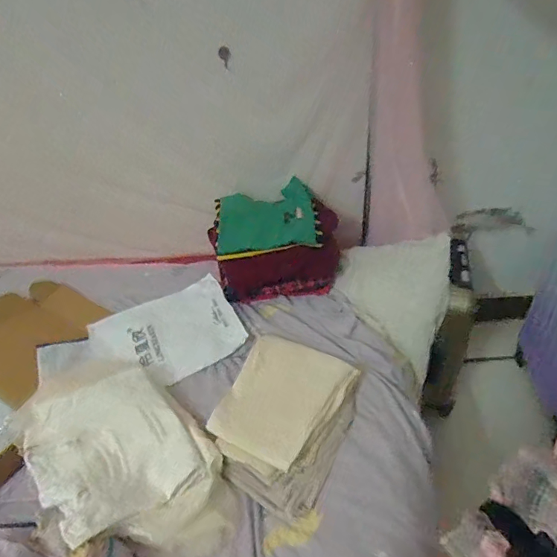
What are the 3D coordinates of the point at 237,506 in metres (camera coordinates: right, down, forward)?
(-0.077, 0.425, 0.801)

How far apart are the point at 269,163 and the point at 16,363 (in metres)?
0.913

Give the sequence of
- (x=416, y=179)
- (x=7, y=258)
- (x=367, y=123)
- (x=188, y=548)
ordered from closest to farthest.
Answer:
(x=188, y=548), (x=367, y=123), (x=416, y=179), (x=7, y=258)

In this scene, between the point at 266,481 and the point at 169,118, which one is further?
the point at 169,118

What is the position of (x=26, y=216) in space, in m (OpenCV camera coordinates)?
(-0.880, -0.217, 1.500)

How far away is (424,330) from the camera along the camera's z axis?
1.102 m

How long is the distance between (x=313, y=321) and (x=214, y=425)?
14.23 inches

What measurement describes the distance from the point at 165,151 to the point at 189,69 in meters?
0.264

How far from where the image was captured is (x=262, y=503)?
80.8cm

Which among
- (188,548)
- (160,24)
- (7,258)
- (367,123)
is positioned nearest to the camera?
(188,548)

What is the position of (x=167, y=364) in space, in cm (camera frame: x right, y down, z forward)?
(-27.8, 21.6, 108.0)

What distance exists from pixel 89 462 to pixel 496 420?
1.273 m

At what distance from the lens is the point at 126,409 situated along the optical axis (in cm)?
90.7

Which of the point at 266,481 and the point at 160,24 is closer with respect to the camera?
the point at 266,481

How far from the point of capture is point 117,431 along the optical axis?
88.4cm

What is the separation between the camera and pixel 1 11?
1100 millimetres

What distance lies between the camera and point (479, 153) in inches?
50.18

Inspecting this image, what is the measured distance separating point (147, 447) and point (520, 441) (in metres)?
1.220

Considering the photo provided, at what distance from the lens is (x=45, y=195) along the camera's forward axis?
57.54 inches

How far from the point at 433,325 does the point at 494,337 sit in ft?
1.999

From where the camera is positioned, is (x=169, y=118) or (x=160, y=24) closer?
(x=160, y=24)

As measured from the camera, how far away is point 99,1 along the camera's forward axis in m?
1.056

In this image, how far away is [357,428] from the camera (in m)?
0.874
